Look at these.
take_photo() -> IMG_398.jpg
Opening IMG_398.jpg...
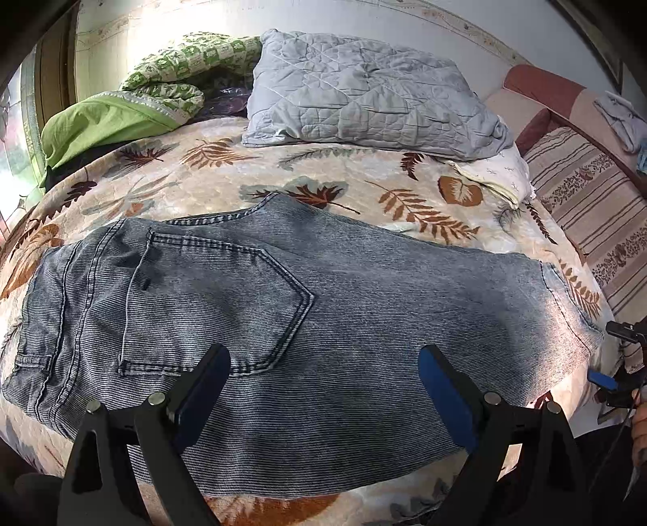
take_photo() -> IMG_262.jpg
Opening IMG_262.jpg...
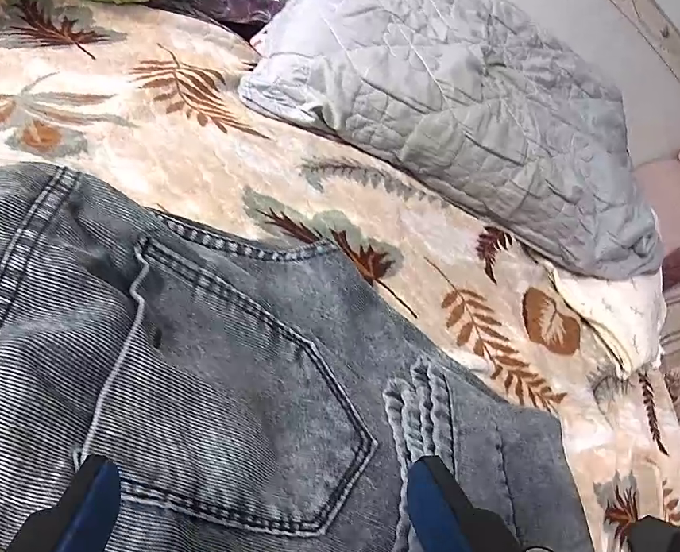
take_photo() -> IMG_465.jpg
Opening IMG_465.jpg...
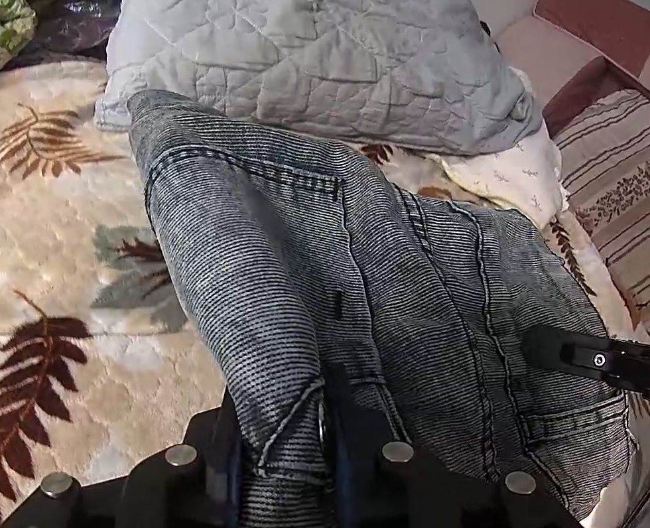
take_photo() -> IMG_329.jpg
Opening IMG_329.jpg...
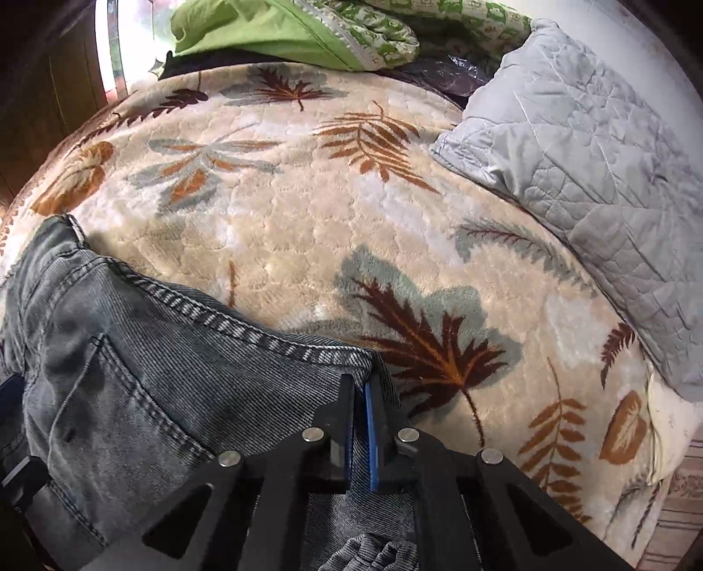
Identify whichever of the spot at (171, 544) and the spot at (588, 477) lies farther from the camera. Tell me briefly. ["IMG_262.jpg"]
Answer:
Looks like the spot at (588, 477).
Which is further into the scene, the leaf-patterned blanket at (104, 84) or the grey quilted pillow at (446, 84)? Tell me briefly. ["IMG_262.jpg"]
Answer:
Farther: the grey quilted pillow
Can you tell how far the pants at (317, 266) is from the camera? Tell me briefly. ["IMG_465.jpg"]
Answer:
15.2 centimetres from the camera.
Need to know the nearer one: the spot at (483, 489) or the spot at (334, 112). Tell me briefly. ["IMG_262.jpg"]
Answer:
The spot at (483, 489), I think.
